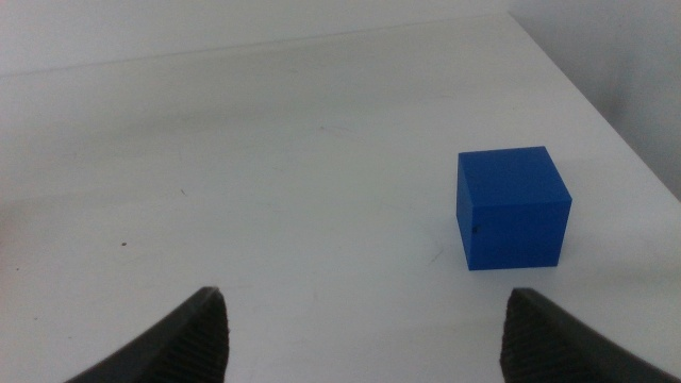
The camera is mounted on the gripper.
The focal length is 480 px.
How far must the end effector move forward until its tips are level with the blue cube?
5.4 inches
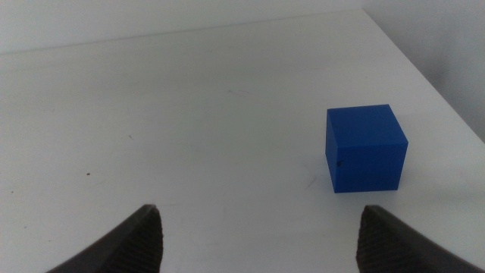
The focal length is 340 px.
How far must the end effector move forward until its tips are level with the blue cube?
5.4 inches
